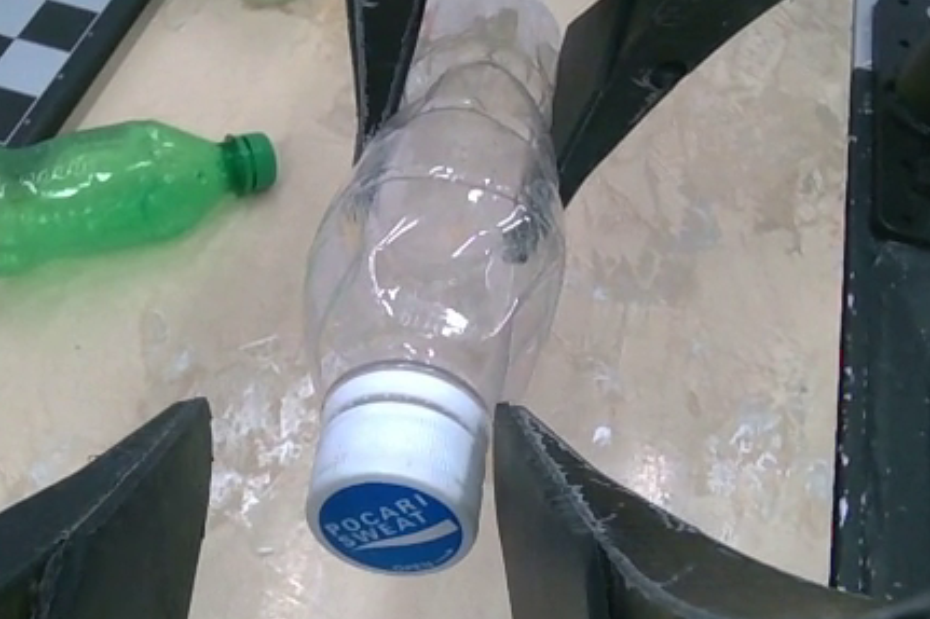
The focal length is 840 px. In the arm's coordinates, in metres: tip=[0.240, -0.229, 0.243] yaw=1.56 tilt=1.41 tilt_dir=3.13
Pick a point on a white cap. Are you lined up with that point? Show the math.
White cap: pixel (393, 505)
Where the gripper would land if lowered vertically: (349, 425)
Error right in the picture ≈ 0.008 m
Error up in the picture ≈ -0.016 m
Picture right, in the arm's axes = (cos(yaw), sin(yaw)) = (cos(1.56), sin(1.56)) = (0.011, 1.000)
Picture up, in the arm's axes = (-sin(yaw), cos(yaw)) = (-1.000, 0.011)
Move = error right × picture right + error up × picture up = 0.008 × (0.011, 1.000) + (-0.016) × (-1.000, 0.011) = (0.016, 0.008) m
Target = tip + move = (0.240, -0.229) + (0.016, 0.008) = (0.256, -0.221) m
Length of the move = √(0.016² + 0.008²) = 0.018 m
Lined up (within 0.02 m)? 0.018 < 0.02, so yes
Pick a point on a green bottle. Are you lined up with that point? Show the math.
Green bottle: pixel (126, 184)
Where the gripper would land if lowered vertically: (349, 425)
Error right in the picture ≈ -0.118 m
Error up in the picture ≈ 0.198 m
Picture right, in the arm's axes = (cos(yaw), sin(yaw)) = (cos(1.56), sin(1.56)) = (0.011, 1.000)
Picture up, in the arm's axes = (-sin(yaw), cos(yaw)) = (-1.000, 0.011)
Move = error right × picture right + error up × picture up = -0.118 × (0.011, 1.000) + 0.198 × (-1.000, 0.011) = (-0.199, -0.116) m
Target = tip + move = (0.240, -0.229) + (-0.199, -0.116) = (0.041, -0.345) m
Length of the move = √((-0.199)² + (-0.116)²) = 0.230 m
Lined up (within 0.02 m)? 0.230 ≥ 0.02, so no
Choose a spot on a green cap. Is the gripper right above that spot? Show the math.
Green cap: pixel (249, 156)
Where the gripper would land if lowered vertically: (349, 425)
Error right in the picture ≈ -0.066 m
Error up in the picture ≈ 0.231 m
Picture right, in the arm's axes = (cos(yaw), sin(yaw)) = (cos(1.56), sin(1.56)) = (0.011, 1.000)
Picture up, in the arm's axes = (-sin(yaw), cos(yaw)) = (-1.000, 0.011)
Move = error right × picture right + error up × picture up = -0.066 × (0.011, 1.000) + 0.231 × (-1.000, 0.011) = (-0.232, -0.063) m
Target = tip + move = (0.240, -0.229) + (-0.232, -0.063) = (0.008, -0.292) m
Length of the move = √((-0.232)² + (-0.063)²) = 0.240 m
Lined up (within 0.02 m)? 0.240 ≥ 0.02, so no
